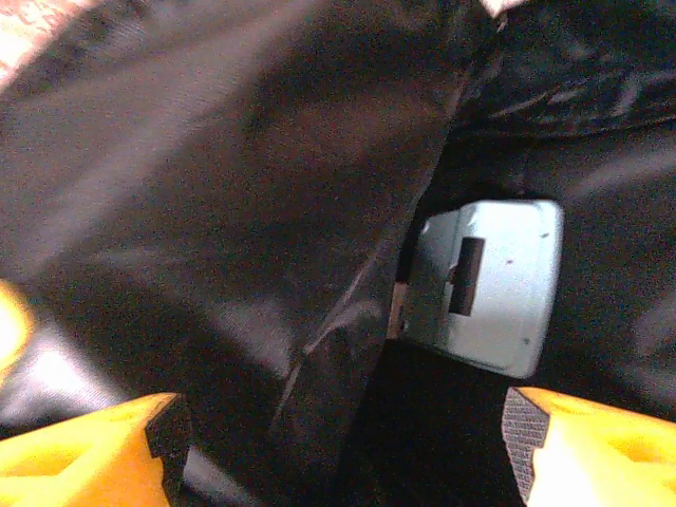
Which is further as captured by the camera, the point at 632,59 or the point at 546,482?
the point at 632,59

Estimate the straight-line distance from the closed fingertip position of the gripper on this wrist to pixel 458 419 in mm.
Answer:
198

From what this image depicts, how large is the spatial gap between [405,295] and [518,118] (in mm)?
146

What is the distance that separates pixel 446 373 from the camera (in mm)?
280

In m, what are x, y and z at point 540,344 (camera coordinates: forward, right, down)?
(0.243, 0.118, 0.054)

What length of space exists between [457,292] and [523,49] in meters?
0.16

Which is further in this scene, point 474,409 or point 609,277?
point 474,409

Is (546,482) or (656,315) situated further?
(656,315)

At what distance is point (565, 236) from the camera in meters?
0.24

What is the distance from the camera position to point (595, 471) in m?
0.06

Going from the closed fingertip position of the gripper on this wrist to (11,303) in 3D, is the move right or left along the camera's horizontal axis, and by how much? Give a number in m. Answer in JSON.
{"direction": "left", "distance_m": 0.076}

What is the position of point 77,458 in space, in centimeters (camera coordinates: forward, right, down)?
(6.8, -4.4, 3.4)

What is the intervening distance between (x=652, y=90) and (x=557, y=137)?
0.167ft

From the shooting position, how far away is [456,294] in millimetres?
283

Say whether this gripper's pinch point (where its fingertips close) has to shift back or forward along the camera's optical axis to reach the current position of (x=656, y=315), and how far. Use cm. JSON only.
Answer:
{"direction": "forward", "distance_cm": 11.3}

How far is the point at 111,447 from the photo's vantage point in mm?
67

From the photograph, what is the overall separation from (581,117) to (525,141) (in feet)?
0.12

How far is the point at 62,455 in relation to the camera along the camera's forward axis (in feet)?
0.23

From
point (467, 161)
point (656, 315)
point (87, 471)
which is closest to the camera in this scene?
point (87, 471)

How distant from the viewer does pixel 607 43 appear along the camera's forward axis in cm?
22.3

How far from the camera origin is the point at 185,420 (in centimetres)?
9.2

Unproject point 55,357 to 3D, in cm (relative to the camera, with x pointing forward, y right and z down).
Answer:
(10.7, -7.5, 2.7)

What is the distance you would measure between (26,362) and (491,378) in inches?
9.40

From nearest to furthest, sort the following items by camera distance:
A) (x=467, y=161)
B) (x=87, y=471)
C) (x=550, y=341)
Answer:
(x=87, y=471) < (x=550, y=341) < (x=467, y=161)

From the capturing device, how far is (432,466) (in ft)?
0.84

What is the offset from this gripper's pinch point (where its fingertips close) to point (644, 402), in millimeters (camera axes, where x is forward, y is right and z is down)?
(109, 150, 39)
